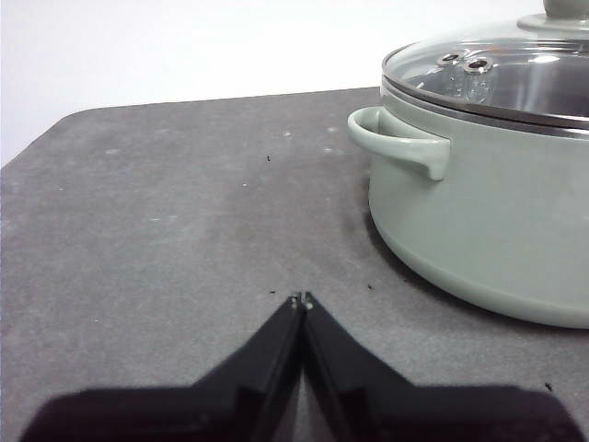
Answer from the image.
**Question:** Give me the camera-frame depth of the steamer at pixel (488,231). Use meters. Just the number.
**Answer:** 0.234

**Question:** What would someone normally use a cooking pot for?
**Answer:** It is normally used for cooking food such as soups and stews.

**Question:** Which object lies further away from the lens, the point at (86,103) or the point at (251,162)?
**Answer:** point at (86,103)

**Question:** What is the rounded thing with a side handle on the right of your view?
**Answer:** It is a cooking pot with a lid.

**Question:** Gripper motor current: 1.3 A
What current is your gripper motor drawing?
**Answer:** 1.3 A

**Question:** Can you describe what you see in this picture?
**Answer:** A pale grey-green pot with a clear lid sits on the right of a dark grey surface against a white background, with my dark gripper at the bottom edge.

